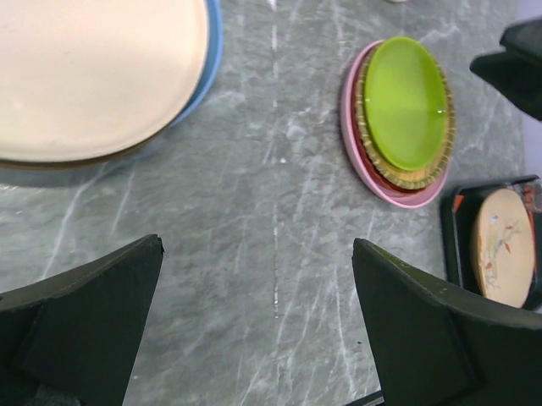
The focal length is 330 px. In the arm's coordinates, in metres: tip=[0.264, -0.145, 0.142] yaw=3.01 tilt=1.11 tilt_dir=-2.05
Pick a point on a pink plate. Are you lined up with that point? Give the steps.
Pink plate: at (409, 200)
Spot straight below the gripper: (167, 243)
Gap right in the picture ≈ 0.274 m
Gap up in the picture ≈ 0.054 m
Picture right, in the arm's axes = (cos(yaw), sin(yaw)) = (cos(3.01), sin(3.01)) = (-0.991, 0.131)
Picture up, in the arm's axes = (-sin(yaw), cos(yaw)) = (-0.131, -0.991)
Move = gap right × picture right + gap up × picture up = 0.274 × (-0.991, 0.131) + 0.054 × (-0.131, -0.991) = (-0.279, -0.018) m
New position = tip + move = (0.264, -0.145) + (-0.279, -0.018) = (-0.015, -0.163) m
Length of the move = √((-0.279)² + (-0.018)²) = 0.280 m
Lined up (within 0.02 m)? 0.280 ≥ 0.02, so no
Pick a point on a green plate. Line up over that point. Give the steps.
Green plate: at (405, 90)
Spot straight below the gripper: (167, 243)
Gap right in the picture ≈ 0.255 m
Gap up in the picture ≈ 0.181 m
Picture right, in the arm's axes = (cos(yaw), sin(yaw)) = (cos(3.01), sin(3.01)) = (-0.991, 0.131)
Picture up, in the arm's axes = (-sin(yaw), cos(yaw)) = (-0.131, -0.991)
Move = gap right × picture right + gap up × picture up = 0.255 × (-0.991, 0.131) + 0.181 × (-0.131, -0.991) = (-0.276, -0.146) m
New position = tip + move = (0.264, -0.145) + (-0.276, -0.146) = (-0.012, -0.291) m
Length of the move = √((-0.276)² + (-0.146)²) = 0.312 m
Lined up before moving (within 0.02 m)? 0.312 ≥ 0.02, so no
